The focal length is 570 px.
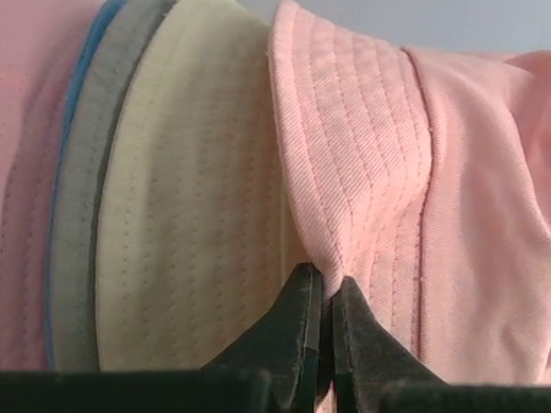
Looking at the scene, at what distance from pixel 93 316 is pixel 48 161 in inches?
1.81

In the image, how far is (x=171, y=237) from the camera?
154 millimetres

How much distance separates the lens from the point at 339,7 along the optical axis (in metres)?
0.71

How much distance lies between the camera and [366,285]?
152 millimetres

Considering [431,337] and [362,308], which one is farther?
[431,337]

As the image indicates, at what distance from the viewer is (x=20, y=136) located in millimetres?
163

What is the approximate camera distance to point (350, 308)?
0.11 metres

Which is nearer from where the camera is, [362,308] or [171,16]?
[362,308]

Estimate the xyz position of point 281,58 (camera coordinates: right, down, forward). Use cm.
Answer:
(0.2, -4.1, 15.8)

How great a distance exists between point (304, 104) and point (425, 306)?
6.6 cm

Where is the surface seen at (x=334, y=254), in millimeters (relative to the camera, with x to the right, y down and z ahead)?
(14, 12, 135)

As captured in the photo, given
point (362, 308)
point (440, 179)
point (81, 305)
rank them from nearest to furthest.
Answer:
point (362, 308), point (81, 305), point (440, 179)

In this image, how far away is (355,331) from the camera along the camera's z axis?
0.10 metres

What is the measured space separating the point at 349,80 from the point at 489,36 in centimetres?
76.3

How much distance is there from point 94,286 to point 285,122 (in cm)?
6.4

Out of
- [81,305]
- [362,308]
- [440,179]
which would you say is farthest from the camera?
[440,179]

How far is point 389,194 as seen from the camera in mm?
151

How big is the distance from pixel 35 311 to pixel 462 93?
0.453 feet

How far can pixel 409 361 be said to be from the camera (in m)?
0.09

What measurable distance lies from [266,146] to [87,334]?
0.224 feet

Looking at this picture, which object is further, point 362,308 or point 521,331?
point 521,331

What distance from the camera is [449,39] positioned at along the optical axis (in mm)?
815

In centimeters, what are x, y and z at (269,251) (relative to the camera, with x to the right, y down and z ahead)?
(-0.1, 1.2, 15.4)
